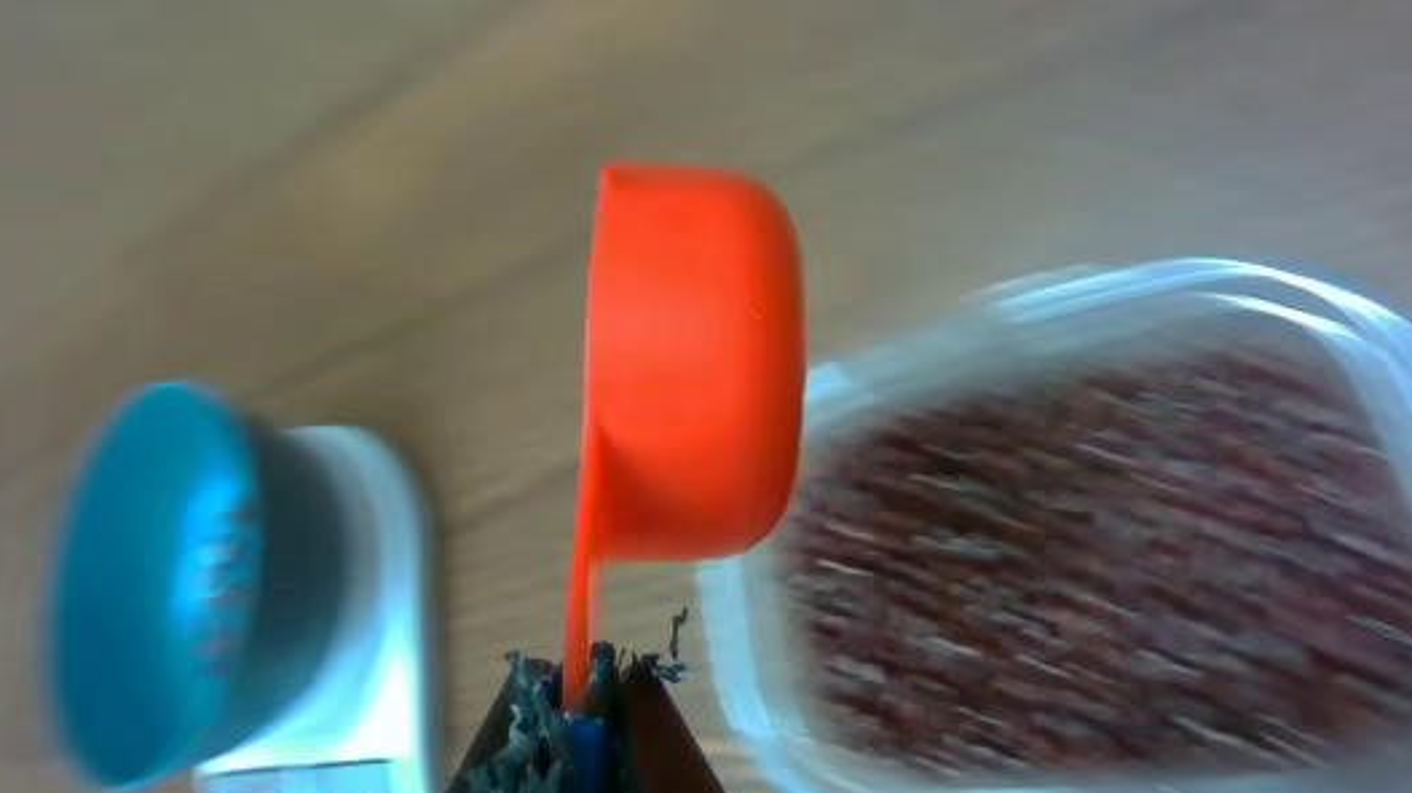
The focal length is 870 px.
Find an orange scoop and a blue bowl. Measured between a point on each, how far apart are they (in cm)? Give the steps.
Orange scoop: at (697, 357), depth ≈ 10.2 cm
Blue bowl: at (196, 550), depth ≈ 44.2 cm
Offset across the image ≈ 23.7 cm
Depth offset = 44.2 - 10.2 = 34.0 cm
Straight-line distance = √(offset across the image² + depth offset²) = √(23.7² + 34.0²) = 41.4 cm
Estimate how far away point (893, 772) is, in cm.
21.8
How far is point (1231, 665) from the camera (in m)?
0.19
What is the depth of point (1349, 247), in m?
0.23
